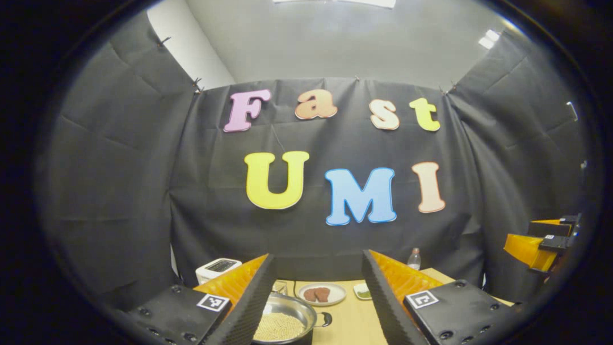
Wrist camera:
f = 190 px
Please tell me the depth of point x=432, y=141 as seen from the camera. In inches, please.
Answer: about 37.8 inches
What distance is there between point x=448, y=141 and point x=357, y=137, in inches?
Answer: about 25.6 inches
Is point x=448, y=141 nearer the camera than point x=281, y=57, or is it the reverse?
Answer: point x=448, y=141
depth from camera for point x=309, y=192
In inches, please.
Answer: about 36.7 inches
